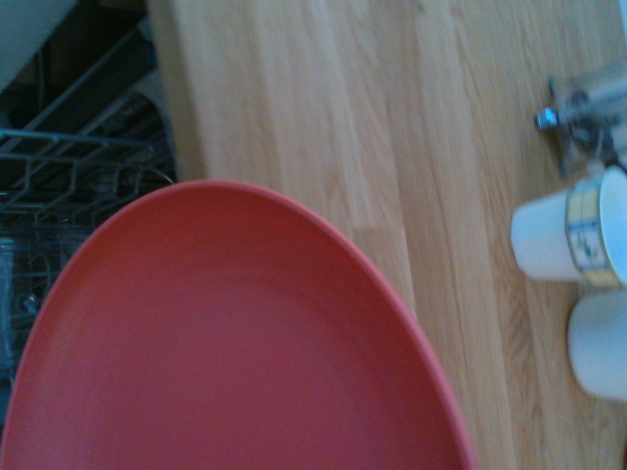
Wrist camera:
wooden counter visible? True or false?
True.
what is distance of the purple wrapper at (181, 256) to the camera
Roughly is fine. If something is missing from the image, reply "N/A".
N/A
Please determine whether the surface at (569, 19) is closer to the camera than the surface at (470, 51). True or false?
False.
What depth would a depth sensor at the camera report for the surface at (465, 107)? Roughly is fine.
431 millimeters.
